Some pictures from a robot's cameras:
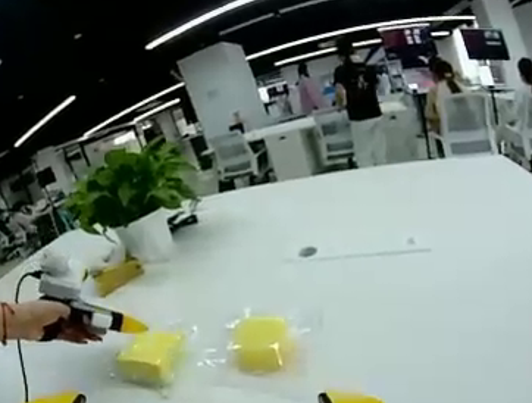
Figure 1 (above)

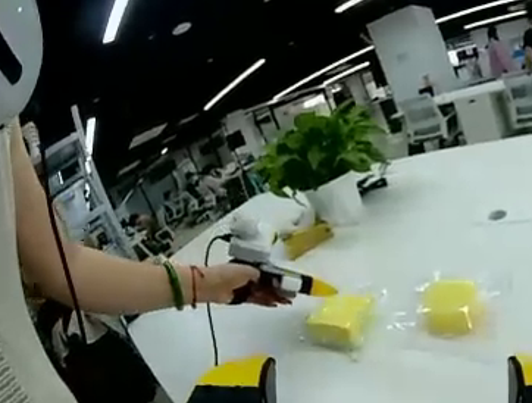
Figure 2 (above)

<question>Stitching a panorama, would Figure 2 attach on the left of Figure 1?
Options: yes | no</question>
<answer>yes</answer>
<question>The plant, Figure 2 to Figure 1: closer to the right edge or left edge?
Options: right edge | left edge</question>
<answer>left edge</answer>
